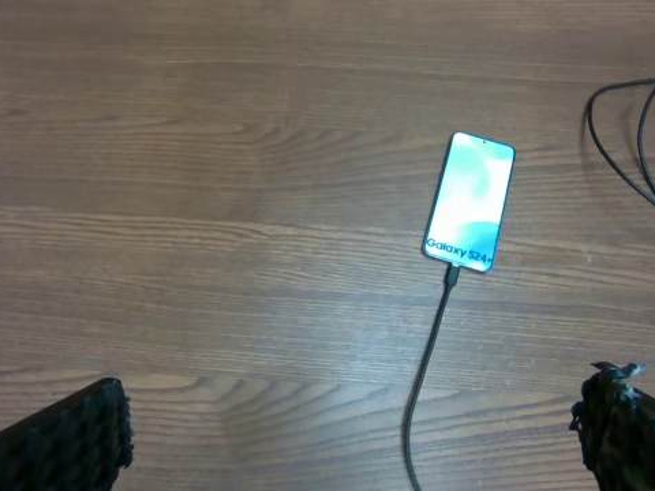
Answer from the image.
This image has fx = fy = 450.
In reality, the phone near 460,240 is 76 mm wide.
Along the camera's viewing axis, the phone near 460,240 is 474 mm out.
